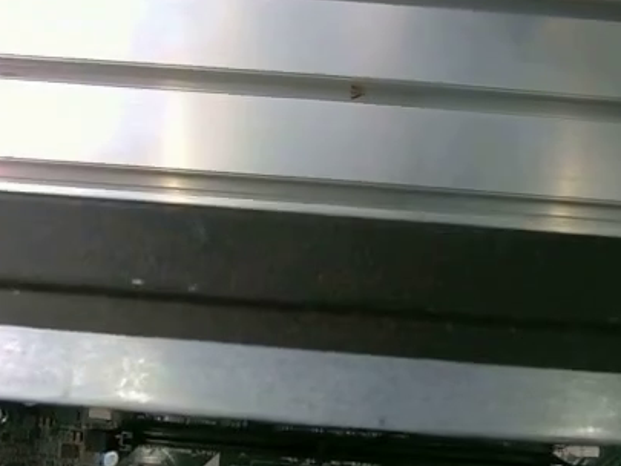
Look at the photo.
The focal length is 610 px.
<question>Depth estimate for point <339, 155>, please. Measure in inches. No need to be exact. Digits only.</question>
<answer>9</answer>
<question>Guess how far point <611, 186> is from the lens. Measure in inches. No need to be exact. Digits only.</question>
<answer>9</answer>
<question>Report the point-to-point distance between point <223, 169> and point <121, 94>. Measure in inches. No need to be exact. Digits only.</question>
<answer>2</answer>
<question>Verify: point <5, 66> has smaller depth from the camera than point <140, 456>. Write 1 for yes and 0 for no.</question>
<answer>0</answer>
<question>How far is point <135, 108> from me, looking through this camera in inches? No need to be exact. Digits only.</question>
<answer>9</answer>
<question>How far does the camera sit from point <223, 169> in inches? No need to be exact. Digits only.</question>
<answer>9</answer>
